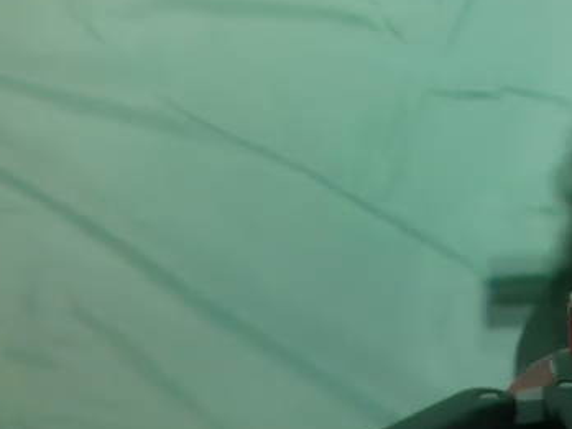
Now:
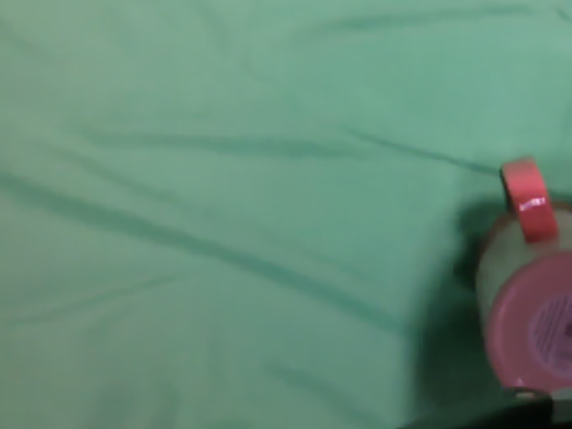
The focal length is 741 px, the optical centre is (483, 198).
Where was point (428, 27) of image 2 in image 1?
[265, 23]
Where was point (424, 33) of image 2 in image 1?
[261, 28]
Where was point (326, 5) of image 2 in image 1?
out of view
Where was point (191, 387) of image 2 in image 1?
[9, 315]
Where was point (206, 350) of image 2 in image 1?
[25, 285]
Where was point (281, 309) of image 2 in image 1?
[97, 262]
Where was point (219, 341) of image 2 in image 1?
[38, 279]
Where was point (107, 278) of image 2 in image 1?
out of view
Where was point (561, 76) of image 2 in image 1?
[387, 94]
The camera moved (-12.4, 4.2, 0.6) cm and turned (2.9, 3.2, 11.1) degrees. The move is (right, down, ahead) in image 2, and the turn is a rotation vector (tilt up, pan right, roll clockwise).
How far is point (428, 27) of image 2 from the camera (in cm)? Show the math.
Match in image 1: (265, 23)
Lens distortion: small
With the camera's turn undone = (265, 23) rotated by (-2.9, -3.2, -11.1) degrees = (195, 108)
Shift in x = 195 - 428 = -233 px
Pixels from centre = 195 - 483 = -288 px
Depth = (focal length · move right - pixels from centre · move ahead) / shift = (741 · (-12.4) - (-288) · 0.6) / (-233) = (-9188.4 - (-172.8)) / (-233) = -9015.6 / (-233) = 38.7 cm
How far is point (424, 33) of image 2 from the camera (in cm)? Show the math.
Match in image 1: (261, 28)
Lens distortion: small
With the camera's turn undone = (261, 28) rotated by (-2.9, -3.2, -11.1) degrees = (192, 114)
Shift in x = 192 - 424 = -232 px
Pixels from centre = 192 - 483 = -291 px
Depth = (focal length · move right - pixels from centre · move ahead) / shift = (741 · (-12.4) - (-291) · 0.6) / (-232) = (-9188.4 - (-174.6)) / (-232) = -9013.8 / (-232) = 38.9 cm
